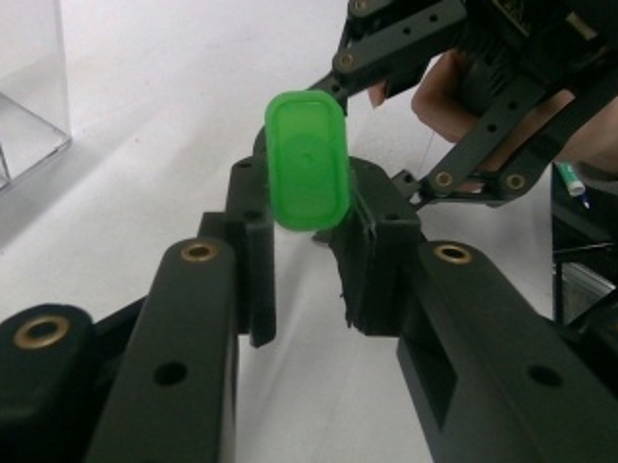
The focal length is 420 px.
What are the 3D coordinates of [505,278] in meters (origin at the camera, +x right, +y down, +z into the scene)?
(0.034, 0.008, 0.076)

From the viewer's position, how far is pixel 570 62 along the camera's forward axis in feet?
0.470

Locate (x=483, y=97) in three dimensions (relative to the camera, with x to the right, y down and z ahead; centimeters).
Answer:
(7.7, -5.9, 19.2)

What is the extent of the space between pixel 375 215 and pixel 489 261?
2.3 cm

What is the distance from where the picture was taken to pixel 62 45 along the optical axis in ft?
0.551

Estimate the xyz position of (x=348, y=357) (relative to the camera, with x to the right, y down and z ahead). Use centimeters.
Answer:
(1.8, 6.0, 19.9)

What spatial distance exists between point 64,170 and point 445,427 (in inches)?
8.00

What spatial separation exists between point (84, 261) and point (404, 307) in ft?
0.484

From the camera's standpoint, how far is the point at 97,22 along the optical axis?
27.3 cm

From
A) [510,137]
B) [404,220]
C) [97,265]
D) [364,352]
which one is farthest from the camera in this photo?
[364,352]

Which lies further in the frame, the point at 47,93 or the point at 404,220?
the point at 47,93

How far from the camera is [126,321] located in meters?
0.073

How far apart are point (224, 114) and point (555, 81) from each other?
0.603 ft

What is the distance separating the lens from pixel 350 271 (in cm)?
10.0

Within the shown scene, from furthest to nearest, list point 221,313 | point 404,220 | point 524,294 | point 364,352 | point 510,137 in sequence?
point 524,294, point 364,352, point 510,137, point 404,220, point 221,313

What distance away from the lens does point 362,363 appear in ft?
0.657

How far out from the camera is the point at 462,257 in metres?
0.083

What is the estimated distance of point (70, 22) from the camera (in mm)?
264

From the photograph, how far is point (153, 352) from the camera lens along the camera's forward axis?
56 mm

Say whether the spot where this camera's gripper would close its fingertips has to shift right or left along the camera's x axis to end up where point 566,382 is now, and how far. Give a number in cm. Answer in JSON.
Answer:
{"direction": "right", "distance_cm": 3.6}

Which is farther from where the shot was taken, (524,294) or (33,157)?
(524,294)

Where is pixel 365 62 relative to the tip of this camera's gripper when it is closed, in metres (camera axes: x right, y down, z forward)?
(0.025, -0.058, 0.050)

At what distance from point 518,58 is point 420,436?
0.157 m

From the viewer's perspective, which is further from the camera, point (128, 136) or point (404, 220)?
point (128, 136)

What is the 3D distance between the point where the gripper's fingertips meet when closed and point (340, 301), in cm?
11.8

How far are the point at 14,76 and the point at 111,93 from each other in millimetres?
91

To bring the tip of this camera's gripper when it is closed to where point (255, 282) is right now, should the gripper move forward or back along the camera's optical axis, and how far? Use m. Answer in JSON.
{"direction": "back", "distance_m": 0.021}
